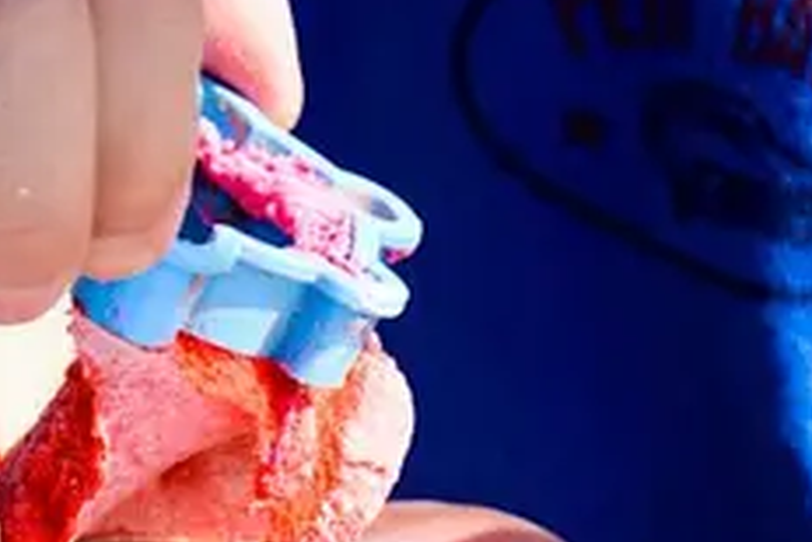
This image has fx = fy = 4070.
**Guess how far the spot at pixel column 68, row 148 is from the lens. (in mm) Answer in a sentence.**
The depth of the spot at pixel column 68, row 148 is 440 millimeters.

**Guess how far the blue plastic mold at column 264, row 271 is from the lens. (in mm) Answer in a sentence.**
The depth of the blue plastic mold at column 264, row 271 is 494 millimeters.

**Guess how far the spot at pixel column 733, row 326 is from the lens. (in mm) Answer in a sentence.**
The depth of the spot at pixel column 733, row 326 is 621 millimeters.

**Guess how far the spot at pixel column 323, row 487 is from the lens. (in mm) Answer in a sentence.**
The depth of the spot at pixel column 323, row 487 is 529 millimeters.

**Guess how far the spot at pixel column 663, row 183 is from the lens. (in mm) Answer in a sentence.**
The depth of the spot at pixel column 663, row 183 is 625 millimeters.

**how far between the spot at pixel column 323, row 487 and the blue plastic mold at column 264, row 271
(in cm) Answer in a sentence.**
The estimated distance from the blue plastic mold at column 264, row 271 to the spot at pixel column 323, row 487 is 4.5 centimeters.

